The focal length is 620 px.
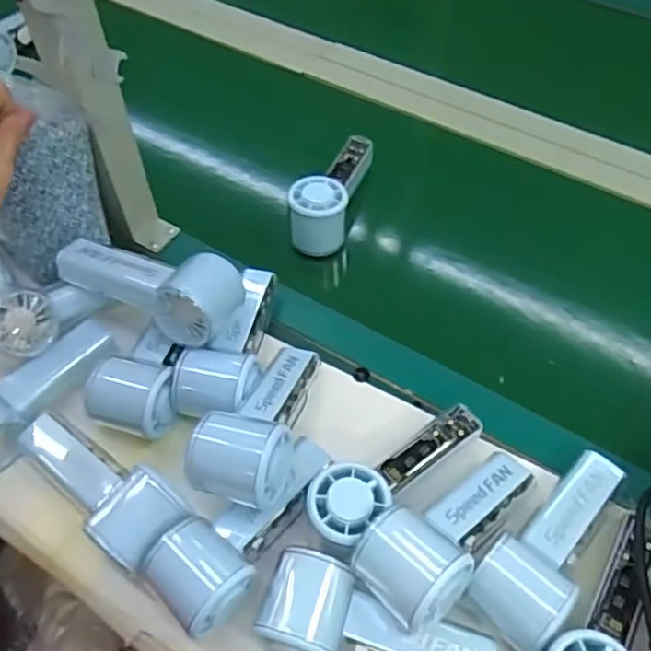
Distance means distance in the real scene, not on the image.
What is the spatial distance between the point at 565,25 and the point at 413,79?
564 mm

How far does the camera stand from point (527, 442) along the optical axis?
20.15 inches

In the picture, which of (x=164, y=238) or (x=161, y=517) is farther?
(x=164, y=238)

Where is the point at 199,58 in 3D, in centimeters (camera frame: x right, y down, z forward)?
(-14.9, -31.6, 73.7)

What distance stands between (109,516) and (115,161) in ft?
0.990

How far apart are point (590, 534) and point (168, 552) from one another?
29.1 cm

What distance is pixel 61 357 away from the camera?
0.521 metres

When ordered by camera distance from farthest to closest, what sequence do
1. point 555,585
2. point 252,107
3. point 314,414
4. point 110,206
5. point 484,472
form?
point 252,107, point 110,206, point 314,414, point 484,472, point 555,585

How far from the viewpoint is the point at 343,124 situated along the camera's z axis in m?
0.828

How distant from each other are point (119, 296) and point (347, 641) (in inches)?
12.97

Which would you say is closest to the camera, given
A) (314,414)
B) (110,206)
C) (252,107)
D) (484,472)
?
(484,472)

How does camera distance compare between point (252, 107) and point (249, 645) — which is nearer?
point (249, 645)

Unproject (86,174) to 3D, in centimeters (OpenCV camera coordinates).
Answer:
(-19.8, -12.5, 51.5)

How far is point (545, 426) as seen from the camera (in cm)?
52.4

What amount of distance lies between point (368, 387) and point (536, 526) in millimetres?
171

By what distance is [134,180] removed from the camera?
0.577 meters

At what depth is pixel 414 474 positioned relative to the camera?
0.448 meters

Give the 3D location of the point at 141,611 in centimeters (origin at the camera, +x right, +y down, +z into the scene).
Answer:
(-12.8, 19.9, 43.3)

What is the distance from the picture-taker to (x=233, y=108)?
0.787 meters

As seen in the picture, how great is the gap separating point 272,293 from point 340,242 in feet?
0.298

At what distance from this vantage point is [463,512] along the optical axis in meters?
0.421

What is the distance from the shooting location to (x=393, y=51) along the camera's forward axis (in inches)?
51.71

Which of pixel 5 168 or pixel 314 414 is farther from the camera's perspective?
pixel 314 414
